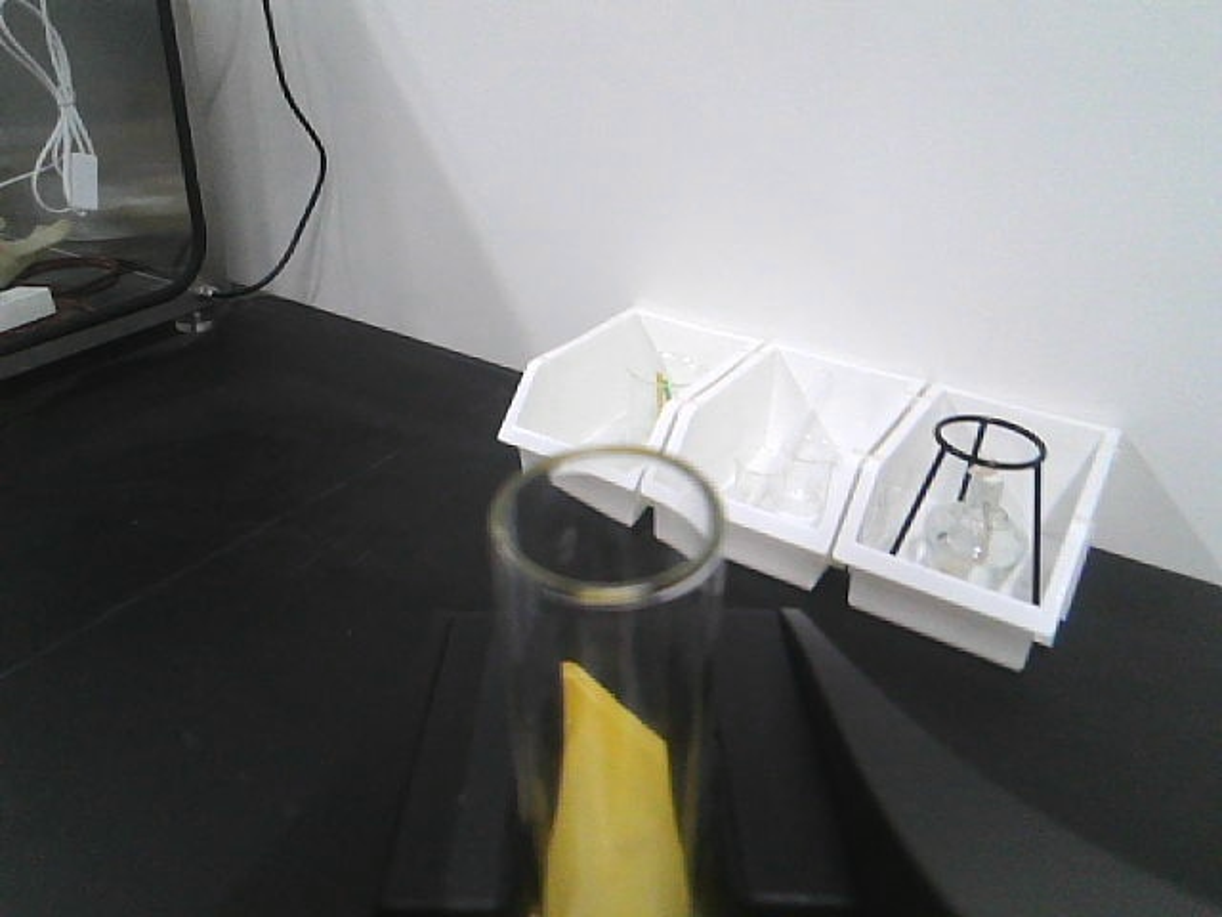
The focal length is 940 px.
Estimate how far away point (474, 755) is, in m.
0.089
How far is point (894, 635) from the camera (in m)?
0.717
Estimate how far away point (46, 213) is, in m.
1.017
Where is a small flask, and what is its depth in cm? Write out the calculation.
Pixel: (974, 539)
Edges: (946, 503), (1011, 567)
Apparent span = sqrt((1011 - 946)^2 + (567 - 503)^2) = 91 px
Actual span: about 7.2 cm
Depth = focal length * actual span / apparent span = 940 * 7.2 / 91 = 74.4 cm
